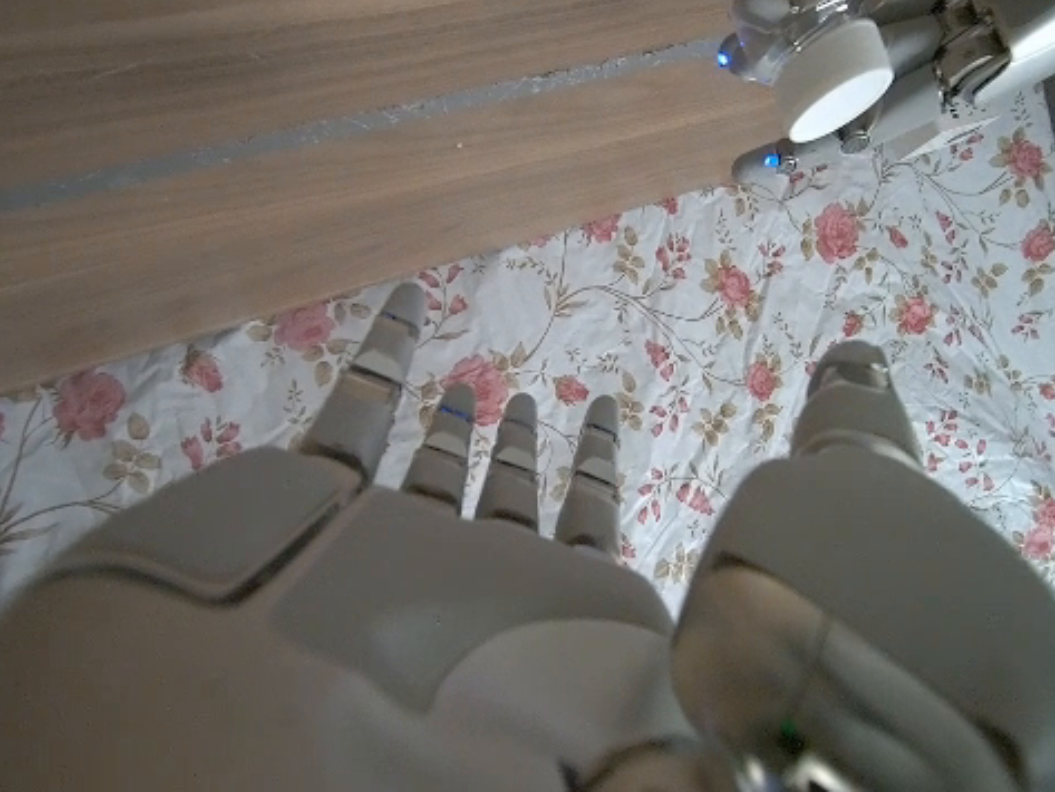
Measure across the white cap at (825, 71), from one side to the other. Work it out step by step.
Real size ≈ 3.1 cm
Edge pixels: (810, 45), (854, 117)
Apparent size = √((854 - 810)² + (117 - 45)²) = 84 px
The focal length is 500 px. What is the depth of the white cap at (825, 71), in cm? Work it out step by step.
Depth = focal length × real size / apparent size = 500 × 3.1 / 84 = 18.5 cm
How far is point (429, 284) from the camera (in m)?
0.574
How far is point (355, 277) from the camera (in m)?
0.510
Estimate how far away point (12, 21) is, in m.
0.189
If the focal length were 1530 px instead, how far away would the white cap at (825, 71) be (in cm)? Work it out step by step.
Depth = focal length × real size / apparent size = 1530 × 3.1 / 84 = 56.5 cm
